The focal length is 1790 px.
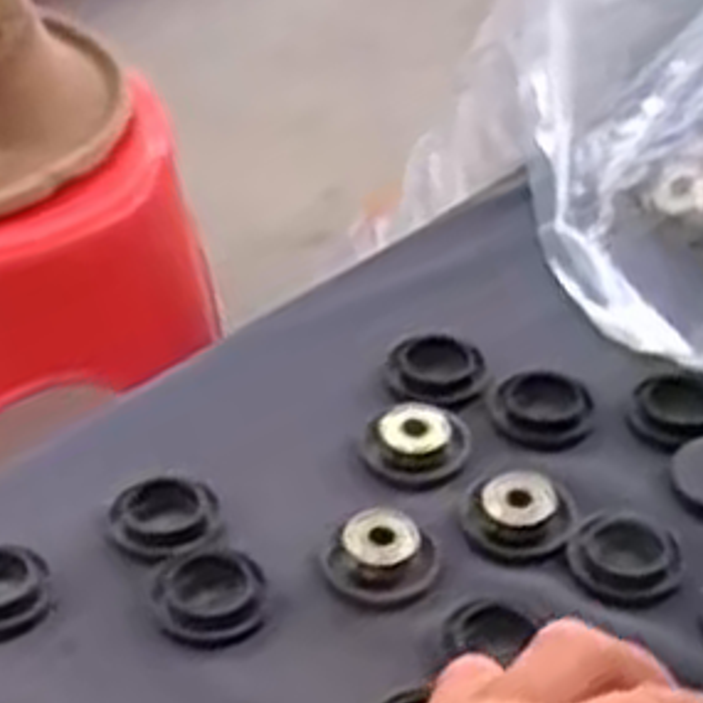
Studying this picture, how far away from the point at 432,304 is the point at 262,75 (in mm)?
1181

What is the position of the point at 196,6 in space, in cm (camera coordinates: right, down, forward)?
(-15.3, -34.2, 178.6)

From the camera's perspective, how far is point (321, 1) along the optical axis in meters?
1.76

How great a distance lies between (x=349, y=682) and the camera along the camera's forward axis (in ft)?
1.61

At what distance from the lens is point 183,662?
0.49 meters

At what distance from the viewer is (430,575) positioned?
51.1cm

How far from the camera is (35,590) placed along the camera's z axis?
0.50 metres

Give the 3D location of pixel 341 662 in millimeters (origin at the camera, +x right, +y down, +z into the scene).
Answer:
(-3, 86, 494)

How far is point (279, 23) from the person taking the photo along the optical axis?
1764 mm

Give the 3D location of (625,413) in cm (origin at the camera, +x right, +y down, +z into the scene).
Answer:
(8.8, 2.0, 57.0)

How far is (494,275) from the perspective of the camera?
625mm

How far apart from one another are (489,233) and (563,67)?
76 mm

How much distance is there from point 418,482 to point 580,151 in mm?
145

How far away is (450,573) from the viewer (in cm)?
51.2

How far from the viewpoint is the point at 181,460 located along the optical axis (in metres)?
0.55

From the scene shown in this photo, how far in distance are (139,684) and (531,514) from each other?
0.410ft

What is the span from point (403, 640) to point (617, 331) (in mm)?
139

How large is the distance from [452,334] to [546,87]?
0.09 metres
